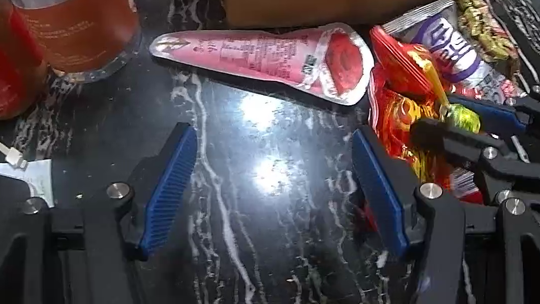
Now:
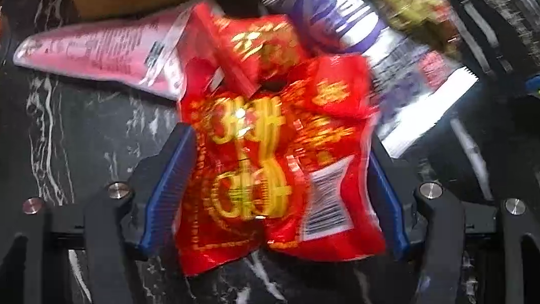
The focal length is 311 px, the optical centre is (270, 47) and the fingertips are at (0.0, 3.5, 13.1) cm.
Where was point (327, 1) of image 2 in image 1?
[444, 37]
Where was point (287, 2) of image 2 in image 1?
[408, 35]
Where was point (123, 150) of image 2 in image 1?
[283, 142]
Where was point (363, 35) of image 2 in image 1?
[468, 64]
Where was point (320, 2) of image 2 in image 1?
[438, 37]
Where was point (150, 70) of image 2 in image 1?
[308, 76]
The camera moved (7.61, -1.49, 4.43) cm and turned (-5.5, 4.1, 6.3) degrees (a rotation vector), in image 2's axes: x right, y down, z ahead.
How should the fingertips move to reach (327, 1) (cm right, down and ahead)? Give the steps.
Same point in image 1: (444, 37)
Lens distortion: too large to triangulate
Estimated depth ≈ 15.9 cm
Right of the camera = (x - centre x) × depth / focal length = (327 - 270) × 15.9 / 311 = 2.9 cm
Down from the camera = (y - centre y) × depth / focal length = (1 - 47) × 15.9 / 311 = -2.4 cm
Offset = (right, down, depth) - fingertips = (2.9, -2.4, 15.9) - (0.0, 3.5, 13.1) = (2.9, -5.9, 2.8) cm
Between the fingers? no
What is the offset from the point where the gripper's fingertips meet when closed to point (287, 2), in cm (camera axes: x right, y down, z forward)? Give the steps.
Same point in image 1: (408, 35)
Lens distortion: too large to triangulate
Estimated depth ≈ 18.2 cm
Right of the camera = (x - centre x) × depth / focal length = (287 - 270) × 18.2 / 311 = 1.0 cm
Down from the camera = (y - centre y) × depth / focal length = (2 - 47) × 18.2 / 311 = -2.6 cm
Offset = (right, down, depth) - fingertips = (1.0, -2.6, 18.2) - (0.0, 3.5, 13.1) = (1.0, -6.1, 5.1) cm
Between the fingers? no
